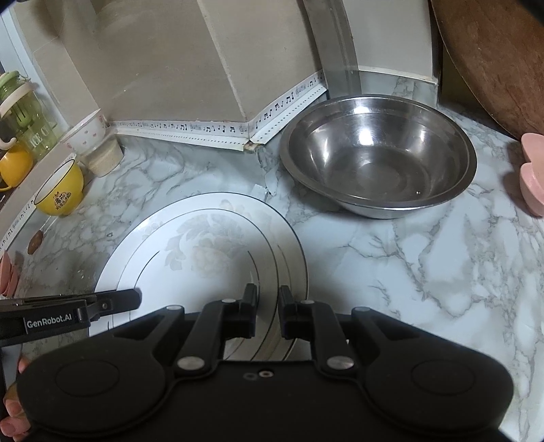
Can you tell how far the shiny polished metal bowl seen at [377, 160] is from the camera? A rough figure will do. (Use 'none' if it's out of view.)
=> about 262 mm
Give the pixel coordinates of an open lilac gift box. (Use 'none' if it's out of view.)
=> none
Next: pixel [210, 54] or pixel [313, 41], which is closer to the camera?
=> pixel [210, 54]
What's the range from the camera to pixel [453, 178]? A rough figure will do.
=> about 175 mm
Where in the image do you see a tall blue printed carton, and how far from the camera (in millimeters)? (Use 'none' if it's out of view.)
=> none
